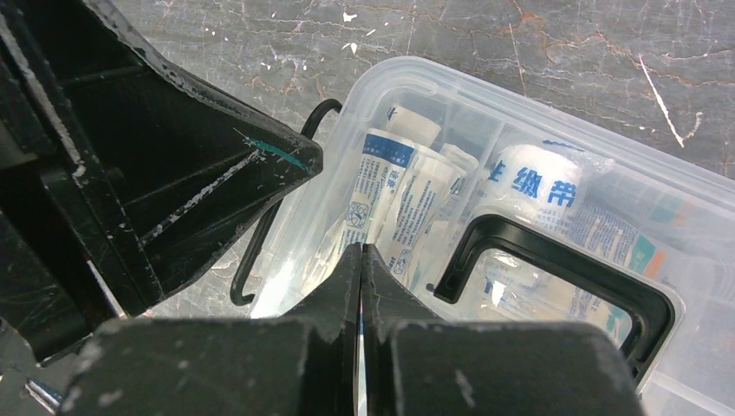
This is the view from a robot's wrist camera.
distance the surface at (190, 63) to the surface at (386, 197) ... 25.7 cm
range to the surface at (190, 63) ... 32.1 cm
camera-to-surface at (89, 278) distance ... 8.8 cm
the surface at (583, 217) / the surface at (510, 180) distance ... 3.0 cm
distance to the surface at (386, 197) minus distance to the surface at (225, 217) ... 3.6 cm
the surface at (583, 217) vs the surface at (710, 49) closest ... The surface at (583, 217)
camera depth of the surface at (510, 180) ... 14.6 cm
